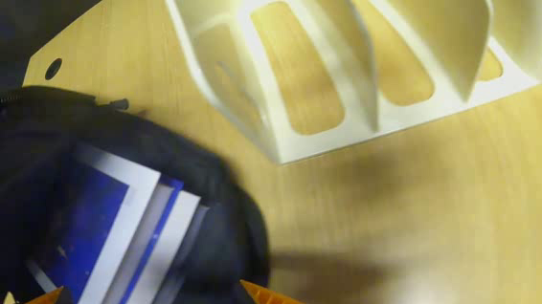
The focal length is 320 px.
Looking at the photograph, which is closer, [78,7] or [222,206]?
[222,206]

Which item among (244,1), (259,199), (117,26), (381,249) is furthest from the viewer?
(117,26)

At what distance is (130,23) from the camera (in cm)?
41.6

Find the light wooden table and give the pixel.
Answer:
(436,218)

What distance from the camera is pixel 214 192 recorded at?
0.729 ft

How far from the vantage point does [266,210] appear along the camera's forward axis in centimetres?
23.0

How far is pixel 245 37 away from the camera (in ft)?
0.98

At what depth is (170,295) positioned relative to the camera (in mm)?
192

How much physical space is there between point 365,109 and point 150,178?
16.8 cm

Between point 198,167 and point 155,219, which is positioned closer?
point 155,219

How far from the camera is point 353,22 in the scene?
261 mm

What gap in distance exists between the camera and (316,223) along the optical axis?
0.21 meters

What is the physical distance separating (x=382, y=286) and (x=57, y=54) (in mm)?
678

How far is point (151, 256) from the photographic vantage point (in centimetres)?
19.4

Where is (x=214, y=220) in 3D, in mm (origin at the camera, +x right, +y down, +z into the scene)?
(-38, 53, 205)

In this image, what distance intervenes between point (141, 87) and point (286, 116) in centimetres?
19.8

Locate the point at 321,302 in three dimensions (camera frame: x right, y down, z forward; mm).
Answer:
(45, 112, 190)

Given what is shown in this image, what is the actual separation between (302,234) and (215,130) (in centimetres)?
13.0
